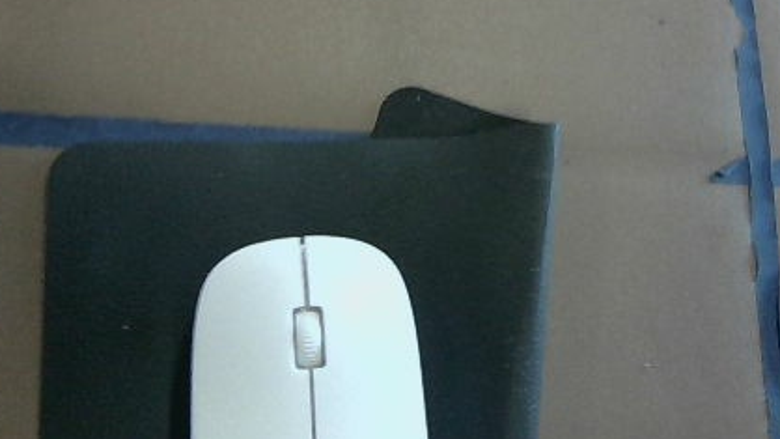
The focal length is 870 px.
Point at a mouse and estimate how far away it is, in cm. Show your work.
Position in the image: (306, 404)
Endpoints: (191, 395), (422, 395)
Apparent size = 422 − 191 = 231 px
Real size ≈ 5.7 cm
Distance = focal length × real size / apparent size = 870 × 5.7 / 231 = 21.5 cm
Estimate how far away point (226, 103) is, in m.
0.255
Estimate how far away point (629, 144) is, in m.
0.289
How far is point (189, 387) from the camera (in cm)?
22.9
